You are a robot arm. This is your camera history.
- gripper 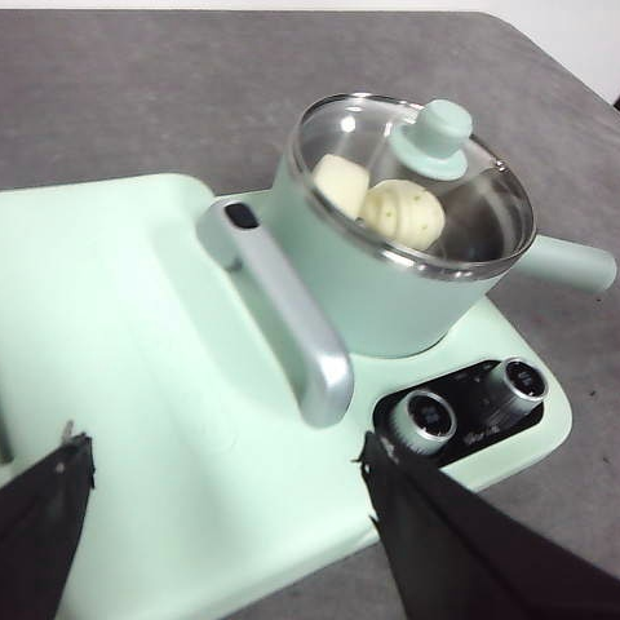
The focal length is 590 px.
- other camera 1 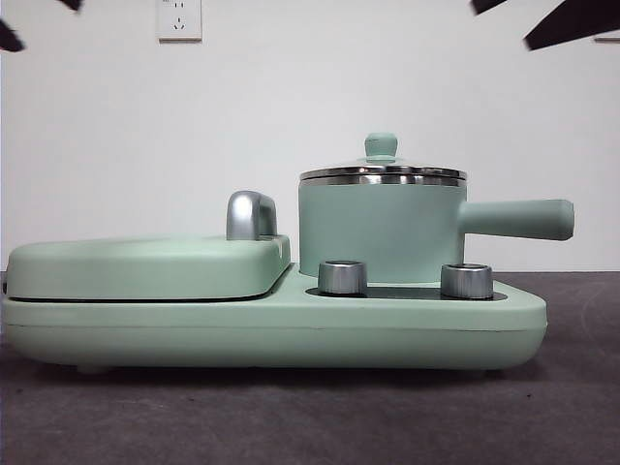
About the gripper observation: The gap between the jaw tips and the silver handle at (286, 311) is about 17 cm.
